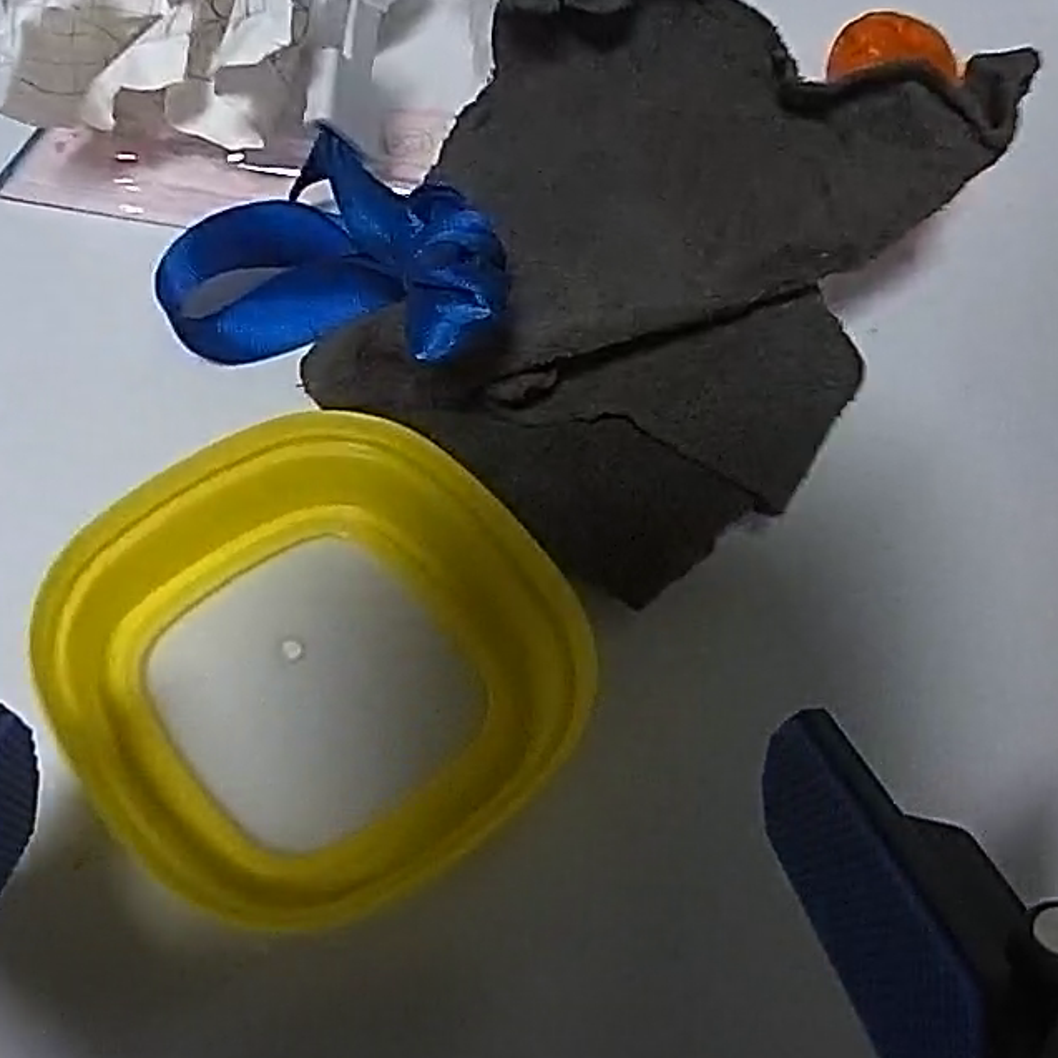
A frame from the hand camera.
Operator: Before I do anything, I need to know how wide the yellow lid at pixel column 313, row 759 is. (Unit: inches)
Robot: 2.9 inches
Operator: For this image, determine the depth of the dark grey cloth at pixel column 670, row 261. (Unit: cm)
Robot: 16.0 centimetres
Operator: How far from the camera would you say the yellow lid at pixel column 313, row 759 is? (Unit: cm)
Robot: 14.6 centimetres
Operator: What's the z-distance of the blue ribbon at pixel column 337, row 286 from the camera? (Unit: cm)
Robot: 18.2 centimetres
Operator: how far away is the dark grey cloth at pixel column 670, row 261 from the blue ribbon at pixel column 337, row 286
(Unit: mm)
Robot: 60 millimetres
